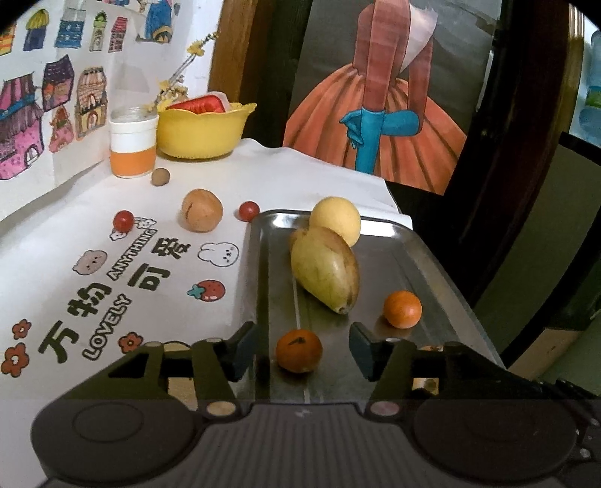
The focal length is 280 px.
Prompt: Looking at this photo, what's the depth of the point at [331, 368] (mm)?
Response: Roughly 182 millimeters.

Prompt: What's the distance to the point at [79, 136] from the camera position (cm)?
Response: Roughly 25.9 centimeters.

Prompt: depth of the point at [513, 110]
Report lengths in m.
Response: Roughly 0.647 meters.

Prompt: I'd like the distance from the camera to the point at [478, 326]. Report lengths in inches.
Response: Roughly 8.3 inches.

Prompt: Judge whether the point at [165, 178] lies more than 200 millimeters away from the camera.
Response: Yes.

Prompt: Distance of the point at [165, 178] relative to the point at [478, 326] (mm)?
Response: Roughly 426 millimeters.

